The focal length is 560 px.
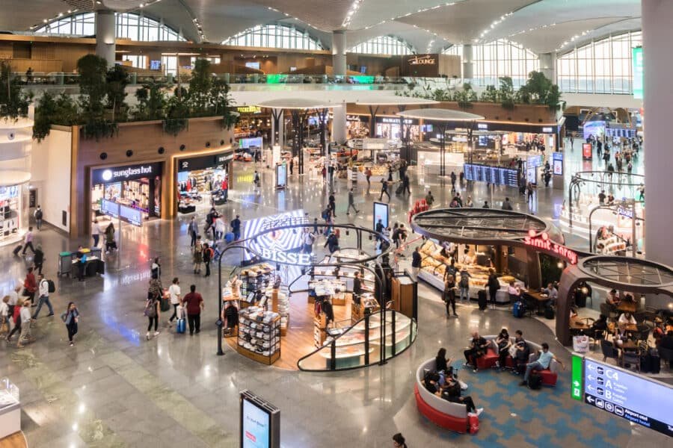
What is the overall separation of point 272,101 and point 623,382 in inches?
1115

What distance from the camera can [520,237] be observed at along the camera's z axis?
14.8m

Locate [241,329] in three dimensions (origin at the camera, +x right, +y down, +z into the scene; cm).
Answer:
(-193, 215, 1147)

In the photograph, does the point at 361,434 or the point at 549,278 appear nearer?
the point at 361,434

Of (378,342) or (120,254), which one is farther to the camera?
(120,254)

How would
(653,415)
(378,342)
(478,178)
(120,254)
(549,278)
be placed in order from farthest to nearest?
(478,178) → (120,254) → (549,278) → (378,342) → (653,415)

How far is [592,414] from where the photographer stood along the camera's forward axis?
362 inches

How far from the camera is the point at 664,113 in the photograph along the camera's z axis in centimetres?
1329

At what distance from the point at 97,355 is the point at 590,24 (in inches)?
2088

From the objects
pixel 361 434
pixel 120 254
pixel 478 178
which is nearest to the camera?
pixel 361 434

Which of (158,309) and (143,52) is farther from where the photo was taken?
(143,52)

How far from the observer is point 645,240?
14008 millimetres

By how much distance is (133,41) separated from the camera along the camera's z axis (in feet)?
176

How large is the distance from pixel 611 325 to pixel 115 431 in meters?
10.1

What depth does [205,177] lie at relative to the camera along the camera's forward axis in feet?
91.8

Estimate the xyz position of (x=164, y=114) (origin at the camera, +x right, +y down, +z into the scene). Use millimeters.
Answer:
(-7197, -4594, 23625)

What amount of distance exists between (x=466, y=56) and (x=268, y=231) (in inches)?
2134

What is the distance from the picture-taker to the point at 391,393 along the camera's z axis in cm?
990

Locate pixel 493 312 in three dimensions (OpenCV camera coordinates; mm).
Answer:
(4001, 2252, 14320)

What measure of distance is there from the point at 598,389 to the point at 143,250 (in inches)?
624

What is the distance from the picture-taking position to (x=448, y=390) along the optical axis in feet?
29.8

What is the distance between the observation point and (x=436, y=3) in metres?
41.2

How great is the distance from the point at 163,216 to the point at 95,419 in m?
16.2
